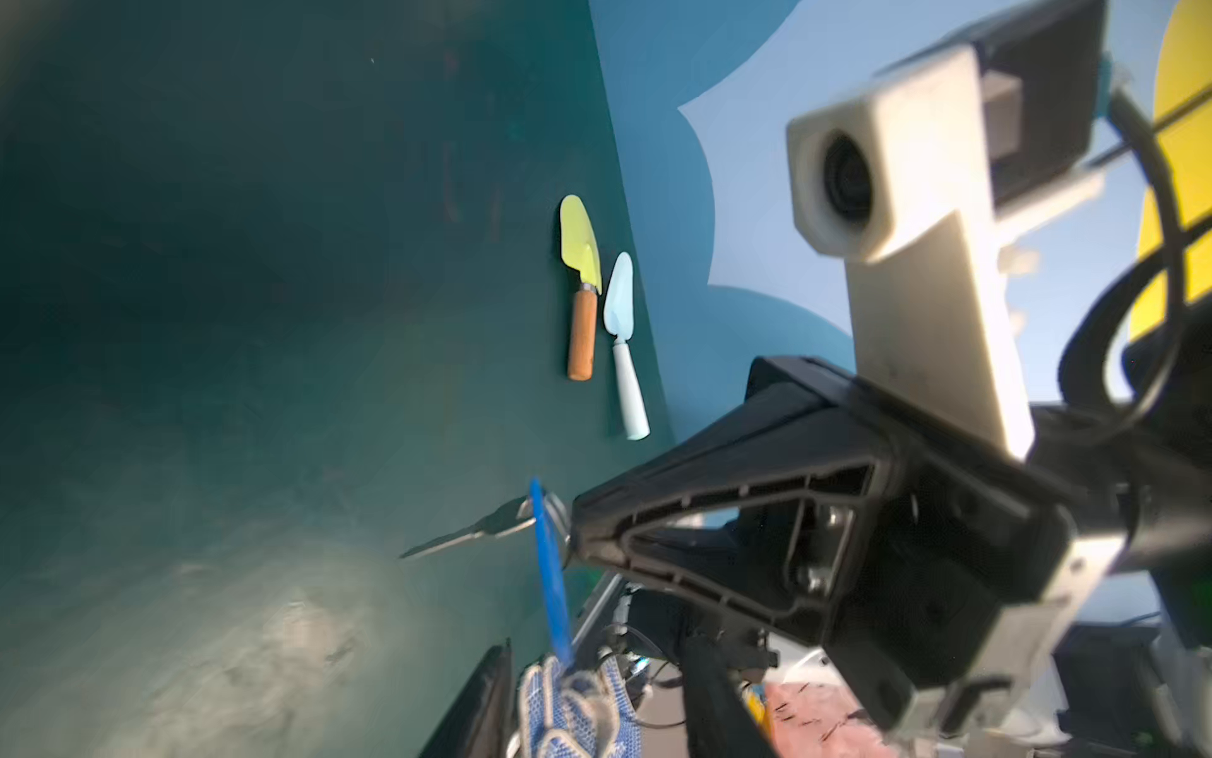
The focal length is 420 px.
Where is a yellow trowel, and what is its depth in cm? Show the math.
Pixel: (578, 246)
Edges: (577, 197), (587, 379)
Size in the image = √((587 - 577)² + (379 - 197)²) = 182 px
Actual size ≈ 18.4 cm
Depth = focal length · actual size / size in the image = 420 · 18.4 / 182 = 42.5 cm
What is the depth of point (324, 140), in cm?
21.9
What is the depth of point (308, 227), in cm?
20.9
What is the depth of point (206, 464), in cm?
16.8
